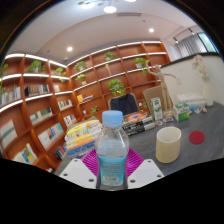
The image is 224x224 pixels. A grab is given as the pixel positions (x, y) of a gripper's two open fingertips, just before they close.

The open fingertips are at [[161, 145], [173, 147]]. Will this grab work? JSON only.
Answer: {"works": false, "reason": "too_narrow"}

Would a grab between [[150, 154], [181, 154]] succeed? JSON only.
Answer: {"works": false, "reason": "slips"}

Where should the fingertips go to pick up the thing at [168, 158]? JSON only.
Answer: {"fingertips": [[155, 142], [182, 141]]}

